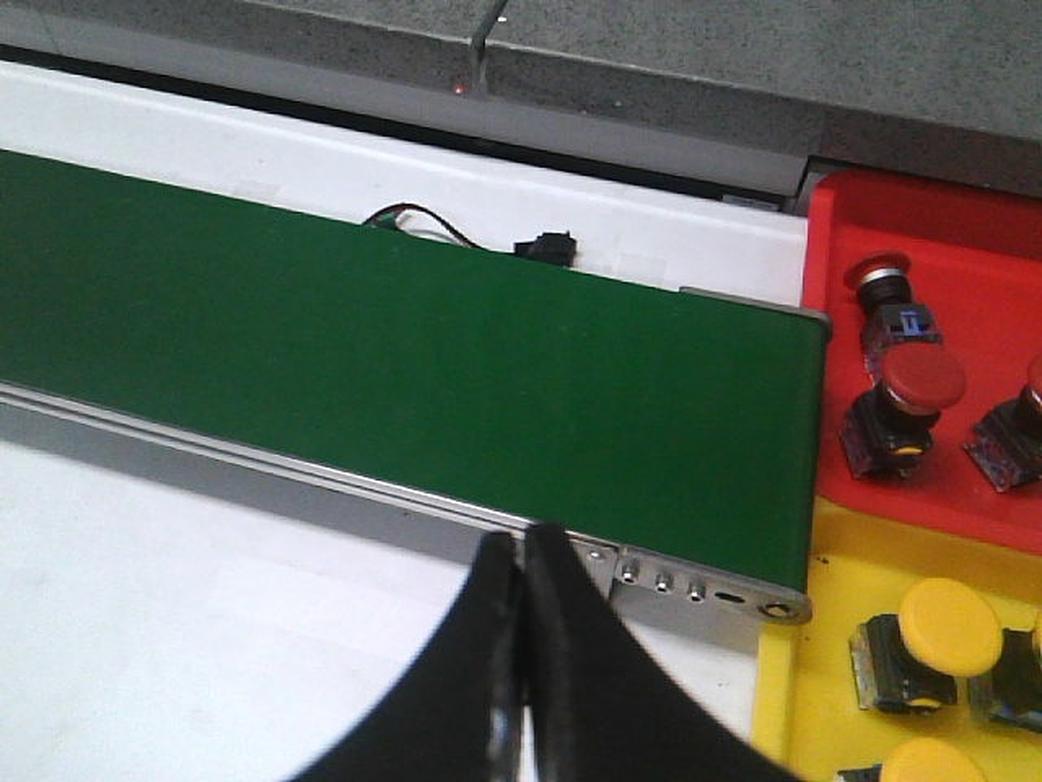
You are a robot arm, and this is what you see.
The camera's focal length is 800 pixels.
With y measured upward from the image's bottom edge, which of the red-capped push button at (923, 375) or the yellow button at (950, 626) comes first when sorting by y descending? The red-capped push button
Could the gripper sweep through the whole right half of the photo and hit the red plastic tray at (971, 243)? Yes
Which way, left or right, should the robot turn its wrist to bring the yellow button at (950, 626) to the middle of the picture? Right
Dragging the red-capped push button at (923, 375) to the left in the image: away from the centre or toward the centre? Toward the centre
Of the two upright gridlines in a rule-of-thirds overlay, which one, right or left, is closer to the yellow button at (950, 626)? Right
